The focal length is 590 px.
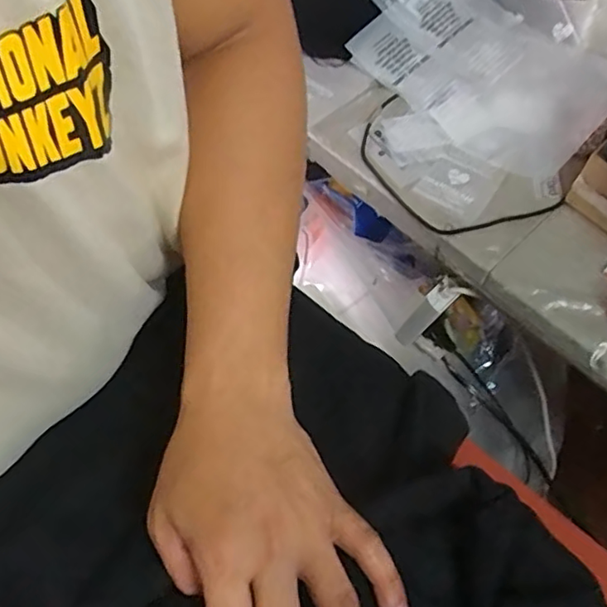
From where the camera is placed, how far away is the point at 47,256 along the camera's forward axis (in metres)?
0.254

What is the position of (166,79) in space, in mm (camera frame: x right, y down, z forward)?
(-61, -101, 269)

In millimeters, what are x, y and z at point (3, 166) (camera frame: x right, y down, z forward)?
(-104, -48, 208)

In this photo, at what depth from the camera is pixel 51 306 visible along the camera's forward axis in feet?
0.914

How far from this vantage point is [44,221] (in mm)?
239

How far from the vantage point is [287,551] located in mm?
267

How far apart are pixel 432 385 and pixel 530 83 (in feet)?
1.476

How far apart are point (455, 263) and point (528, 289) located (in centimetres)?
8.0

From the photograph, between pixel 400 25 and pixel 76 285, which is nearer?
pixel 76 285

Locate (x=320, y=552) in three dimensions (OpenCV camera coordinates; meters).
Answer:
(0.009, 0.120, 0.278)

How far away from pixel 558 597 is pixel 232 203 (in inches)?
9.96

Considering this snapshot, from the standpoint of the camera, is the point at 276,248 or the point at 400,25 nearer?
the point at 276,248

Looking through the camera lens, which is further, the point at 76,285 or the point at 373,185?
the point at 373,185

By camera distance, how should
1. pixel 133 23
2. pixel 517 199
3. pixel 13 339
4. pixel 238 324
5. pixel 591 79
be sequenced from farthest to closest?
pixel 591 79, pixel 517 199, pixel 238 324, pixel 13 339, pixel 133 23

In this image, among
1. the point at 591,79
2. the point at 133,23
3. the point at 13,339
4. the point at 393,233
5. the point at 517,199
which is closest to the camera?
the point at 133,23

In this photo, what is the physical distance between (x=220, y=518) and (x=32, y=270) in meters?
0.138

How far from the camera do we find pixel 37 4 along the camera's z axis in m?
0.189

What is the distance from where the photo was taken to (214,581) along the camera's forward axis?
264mm

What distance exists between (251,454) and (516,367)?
584mm

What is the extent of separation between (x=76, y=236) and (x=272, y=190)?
11.1 centimetres

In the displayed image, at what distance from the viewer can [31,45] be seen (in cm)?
19.4

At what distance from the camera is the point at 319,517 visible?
0.942 feet

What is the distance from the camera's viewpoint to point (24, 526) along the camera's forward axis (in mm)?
339
